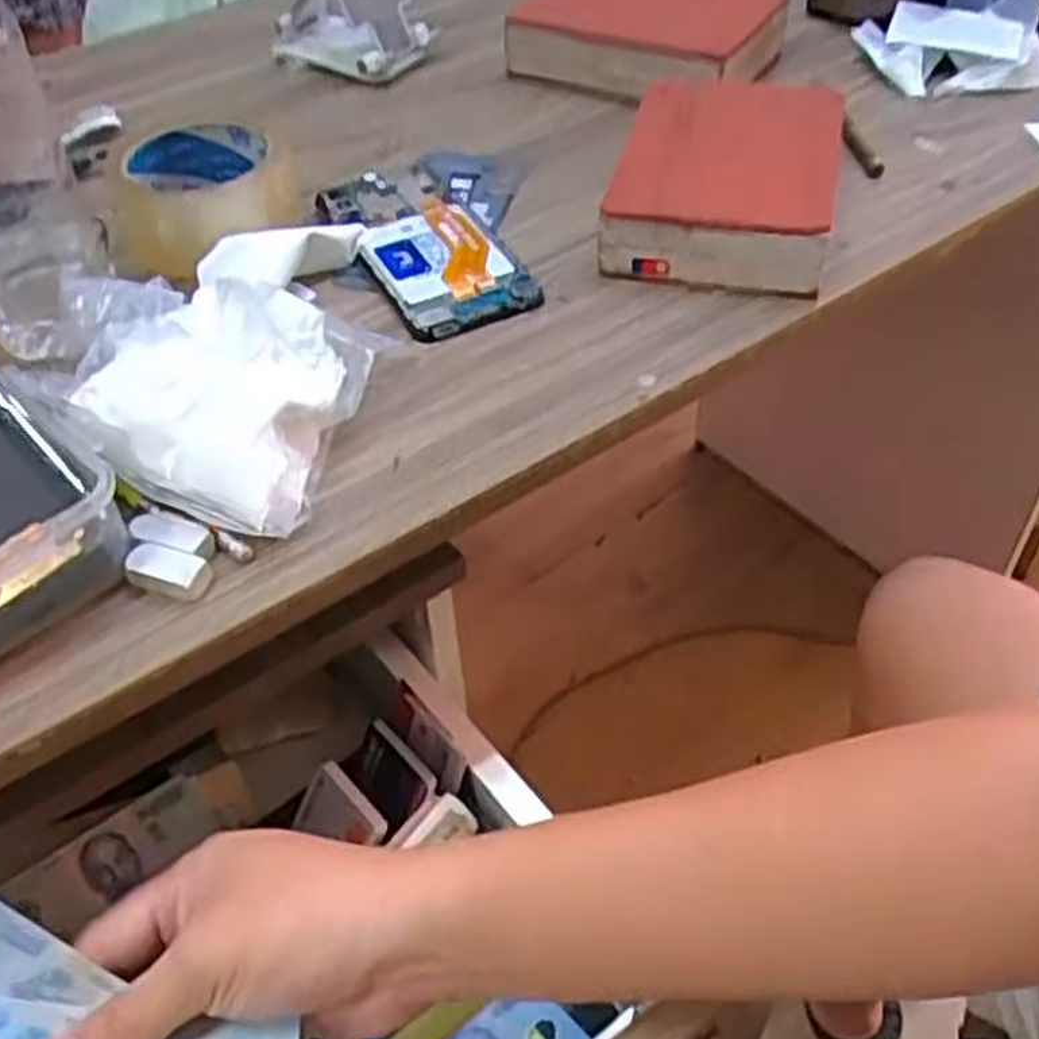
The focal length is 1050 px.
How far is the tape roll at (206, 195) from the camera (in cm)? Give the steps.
Edges: (111, 209), (302, 209)
True size ≈ 10.8 cm
Size in the image = 302 - 111 = 191 px
Distance = focal length · true size / size in the image = 1050 · 10.8 / 191 = 59.4 cm
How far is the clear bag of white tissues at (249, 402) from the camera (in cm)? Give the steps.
Edges: (72, 381), (368, 381)
True size ≈ 13.2 cm
Size in the image = 368 - 72 = 296 px
Distance = focal length · true size / size in the image = 1050 · 13.2 / 296 = 46.8 cm
